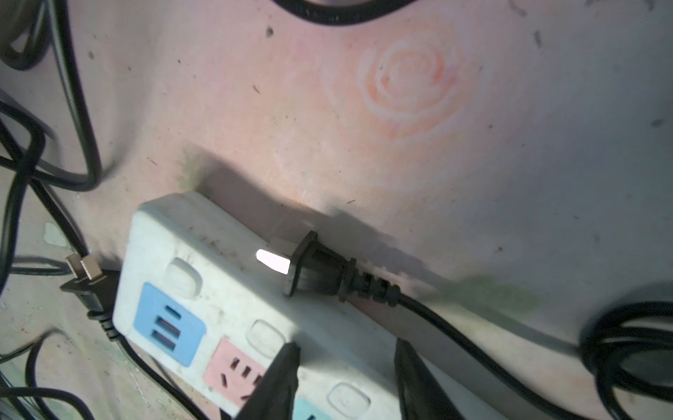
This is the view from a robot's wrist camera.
From the camera's view, which side of the power strip near <204, 309> should you push, left or right, to slide it away from the black plug near <321, 273>?
Right.

Pick the item nearer the photo's right edge: the black plug near <321, 273> or the power strip near <204, 309>?
The black plug.

